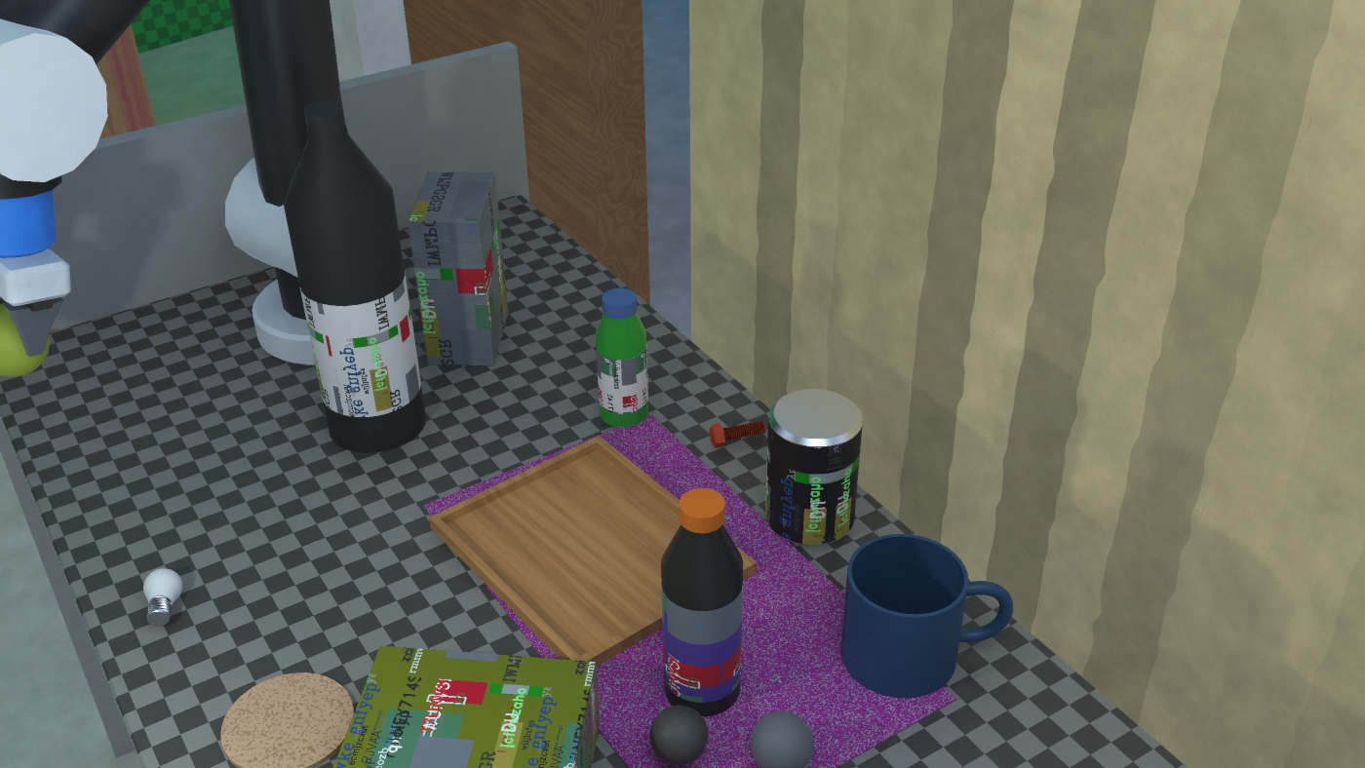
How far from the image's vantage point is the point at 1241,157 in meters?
1.055

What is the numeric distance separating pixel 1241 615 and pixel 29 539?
167.0 cm

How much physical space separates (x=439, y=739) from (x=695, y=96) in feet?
3.339

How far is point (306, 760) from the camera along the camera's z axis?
3.142 feet

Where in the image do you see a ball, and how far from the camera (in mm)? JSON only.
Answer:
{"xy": [782, 741], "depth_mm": 922}

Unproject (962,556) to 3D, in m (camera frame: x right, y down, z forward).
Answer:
(0.311, 0.192, 1.544)

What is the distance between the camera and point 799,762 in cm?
92.5

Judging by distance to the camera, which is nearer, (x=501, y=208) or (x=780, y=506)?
(x=780, y=506)

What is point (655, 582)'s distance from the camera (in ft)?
3.594

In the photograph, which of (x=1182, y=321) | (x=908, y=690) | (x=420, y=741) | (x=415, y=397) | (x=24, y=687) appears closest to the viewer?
(x=420, y=741)

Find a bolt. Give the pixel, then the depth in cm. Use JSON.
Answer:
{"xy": [734, 432], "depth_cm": 123.9}

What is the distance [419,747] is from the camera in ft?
2.916

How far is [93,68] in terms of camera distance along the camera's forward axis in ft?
3.360

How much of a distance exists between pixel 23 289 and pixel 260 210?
0.915ft

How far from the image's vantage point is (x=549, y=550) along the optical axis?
112.7cm

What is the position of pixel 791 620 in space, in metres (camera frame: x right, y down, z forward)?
(0.083, 0.181, 1.065)

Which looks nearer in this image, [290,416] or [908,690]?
[908,690]

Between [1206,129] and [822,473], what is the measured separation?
0.397 metres

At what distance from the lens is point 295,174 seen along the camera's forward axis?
1.115 m
